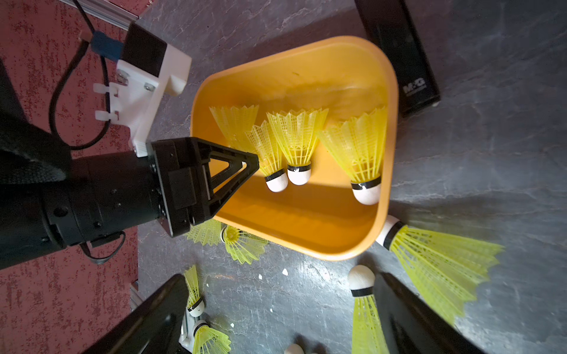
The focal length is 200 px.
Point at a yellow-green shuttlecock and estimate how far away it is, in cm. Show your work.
Location: (245, 245)
Opposite edges: (221, 238), (260, 254)
Apparent size = sqrt((260 - 221)^2 + (254 - 238)^2) = 42 px
True size: about 6.1 cm
Distance from the camera = focal length * true size / apparent size = 200 * 6.1 / 42 = 29.0 cm
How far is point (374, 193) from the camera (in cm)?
17.5
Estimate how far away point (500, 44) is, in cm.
14.5
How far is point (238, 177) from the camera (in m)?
0.20
